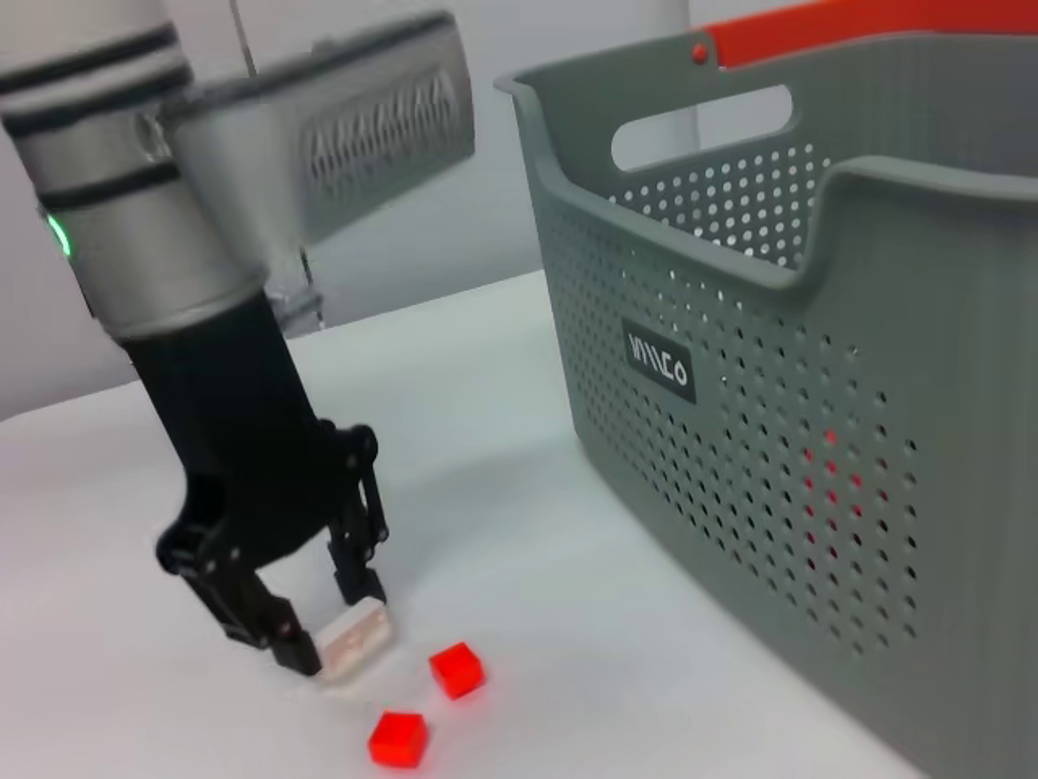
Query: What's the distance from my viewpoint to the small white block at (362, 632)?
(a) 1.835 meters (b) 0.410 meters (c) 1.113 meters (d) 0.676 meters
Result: (b) 0.410 meters
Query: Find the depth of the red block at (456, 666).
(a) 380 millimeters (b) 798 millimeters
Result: (a) 380 millimeters
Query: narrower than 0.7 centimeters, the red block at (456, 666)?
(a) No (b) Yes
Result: (a) No
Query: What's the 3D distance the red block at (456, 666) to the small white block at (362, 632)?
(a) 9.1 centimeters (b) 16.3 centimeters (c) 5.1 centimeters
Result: (c) 5.1 centimeters
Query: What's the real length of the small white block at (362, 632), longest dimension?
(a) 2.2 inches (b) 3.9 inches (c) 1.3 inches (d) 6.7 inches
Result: (c) 1.3 inches
